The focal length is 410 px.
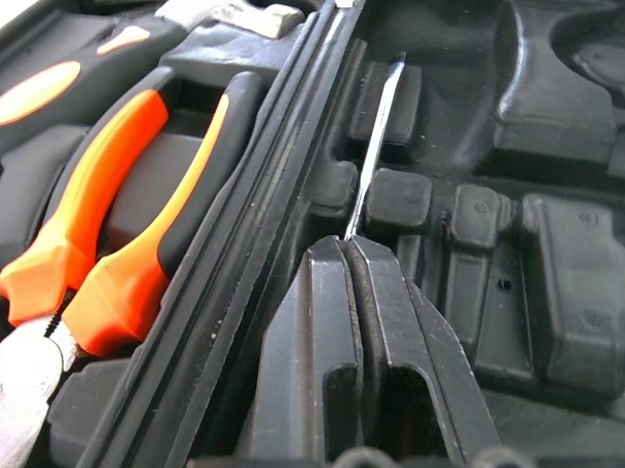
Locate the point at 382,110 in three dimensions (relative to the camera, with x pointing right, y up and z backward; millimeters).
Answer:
(23, 41, -133)

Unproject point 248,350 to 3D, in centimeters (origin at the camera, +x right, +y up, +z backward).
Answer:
(-1.3, -2.5, -8.5)

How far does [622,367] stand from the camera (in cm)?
8.5

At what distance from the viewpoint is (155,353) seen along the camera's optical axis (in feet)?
0.263

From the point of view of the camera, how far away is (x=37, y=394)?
0.084 meters

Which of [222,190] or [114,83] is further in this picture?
[114,83]

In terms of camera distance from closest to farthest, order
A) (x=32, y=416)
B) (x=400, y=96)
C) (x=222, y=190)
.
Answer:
1. (x=32, y=416)
2. (x=222, y=190)
3. (x=400, y=96)

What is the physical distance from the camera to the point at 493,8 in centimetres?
16.5

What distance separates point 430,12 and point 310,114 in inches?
3.41

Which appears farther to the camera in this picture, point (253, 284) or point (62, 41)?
point (62, 41)

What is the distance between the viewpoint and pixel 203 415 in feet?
0.244

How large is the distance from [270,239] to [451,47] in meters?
0.116

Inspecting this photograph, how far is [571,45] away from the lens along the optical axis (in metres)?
0.149

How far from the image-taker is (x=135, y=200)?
116mm

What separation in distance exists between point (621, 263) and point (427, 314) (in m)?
0.061

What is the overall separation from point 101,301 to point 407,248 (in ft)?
0.241

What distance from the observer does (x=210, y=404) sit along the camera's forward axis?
0.076 metres

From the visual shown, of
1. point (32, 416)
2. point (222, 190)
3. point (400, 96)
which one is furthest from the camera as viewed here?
point (400, 96)

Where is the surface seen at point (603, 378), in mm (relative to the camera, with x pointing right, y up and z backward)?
(62, -31, -86)

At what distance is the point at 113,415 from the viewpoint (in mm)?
75

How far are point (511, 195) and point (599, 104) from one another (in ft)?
0.129

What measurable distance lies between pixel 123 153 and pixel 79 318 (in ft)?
0.178
